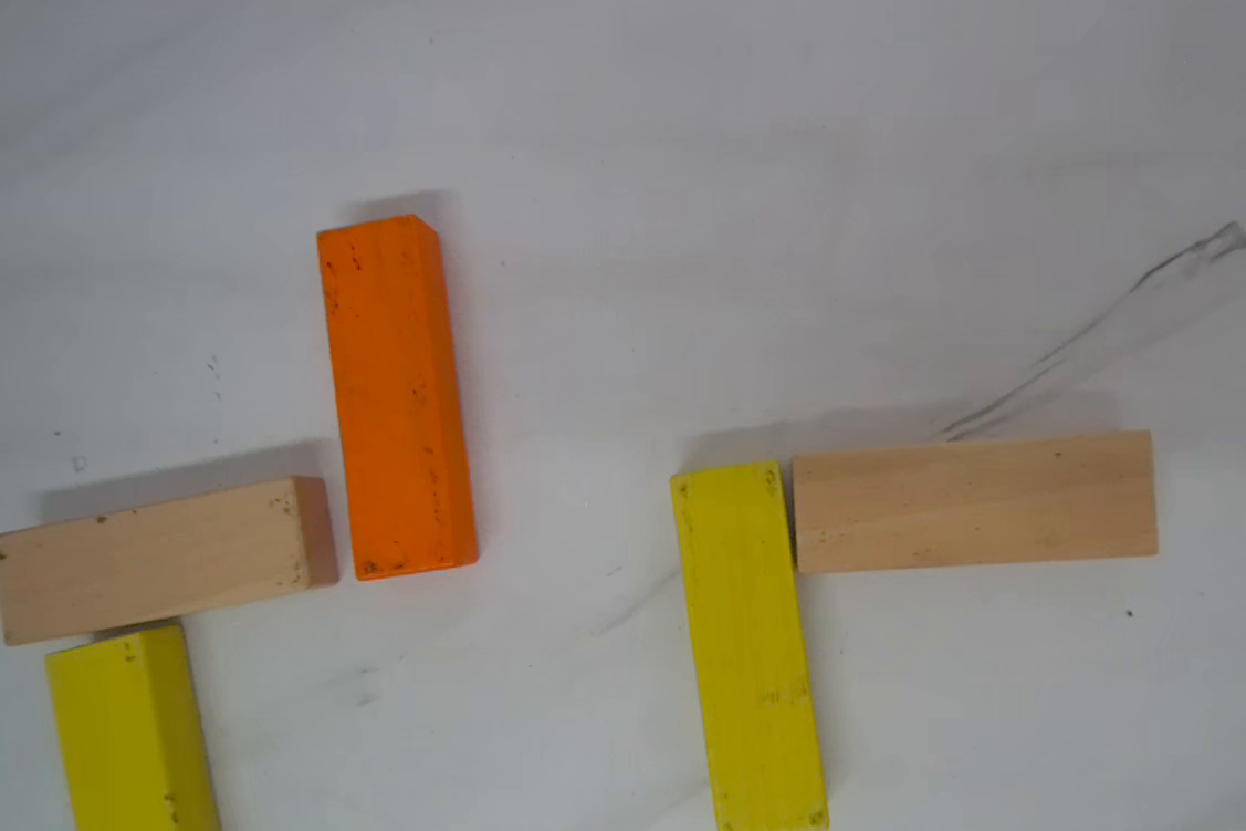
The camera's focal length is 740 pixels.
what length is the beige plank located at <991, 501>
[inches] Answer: Approximately 3.5 in.
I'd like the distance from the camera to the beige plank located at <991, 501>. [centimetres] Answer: Approximately 18.6 cm.
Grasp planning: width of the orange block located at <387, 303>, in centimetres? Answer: Approximately 3.1 cm.
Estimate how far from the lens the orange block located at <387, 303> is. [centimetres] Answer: Approximately 19.7 cm.
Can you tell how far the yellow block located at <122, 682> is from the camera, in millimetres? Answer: Approximately 198 mm.
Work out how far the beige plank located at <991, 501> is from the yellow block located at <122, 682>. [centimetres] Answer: Approximately 23.2 cm.
